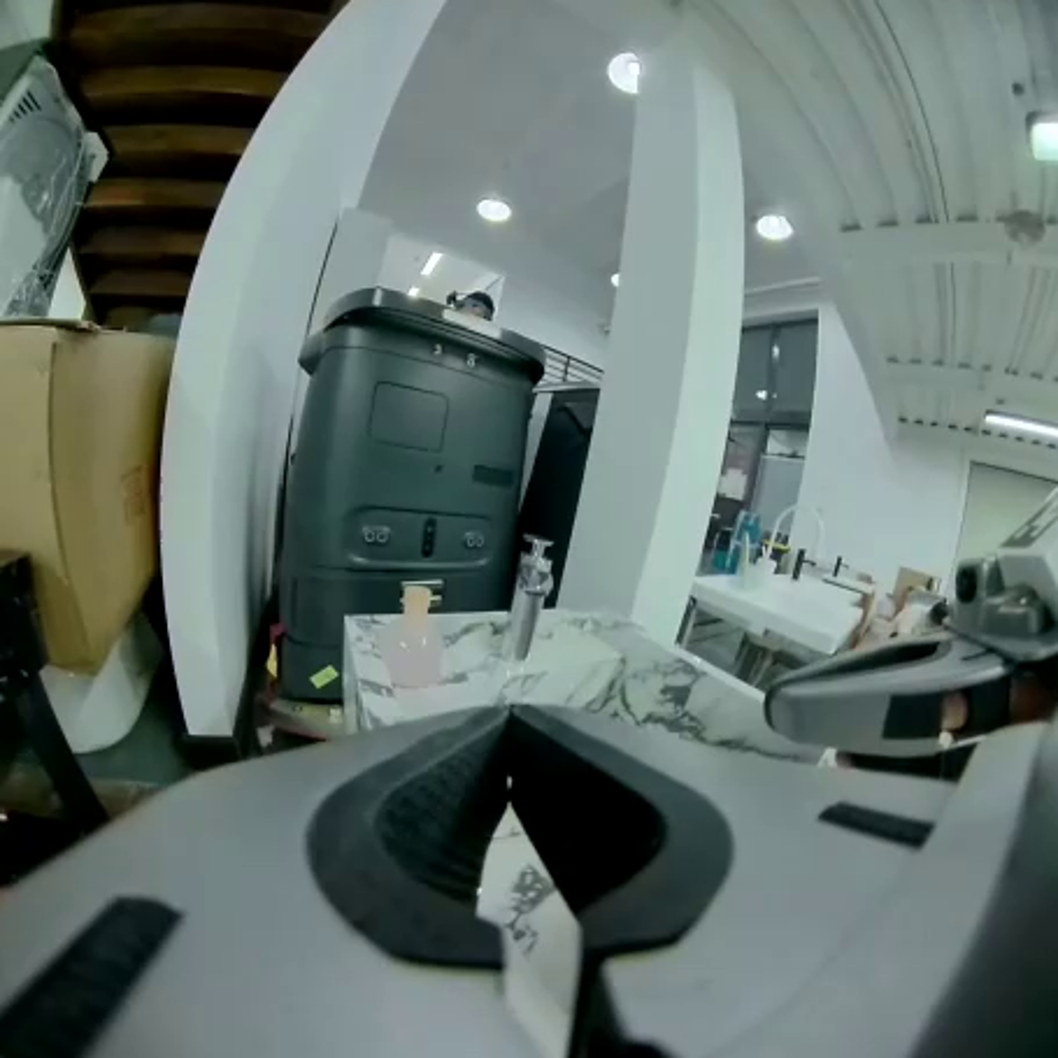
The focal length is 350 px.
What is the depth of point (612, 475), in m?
0.752
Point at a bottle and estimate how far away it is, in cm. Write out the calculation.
Position in the image: (412, 645)
Opposite edges: (411, 584), (411, 687)
Size in pixels = 687 - 584 = 103 px
Actual size ~ 11.4 cm
Depth = focal length * actual size / size in pixels = 350 * 11.4 / 103 = 38.7 cm
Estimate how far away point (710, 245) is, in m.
0.564
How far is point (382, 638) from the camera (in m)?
0.376
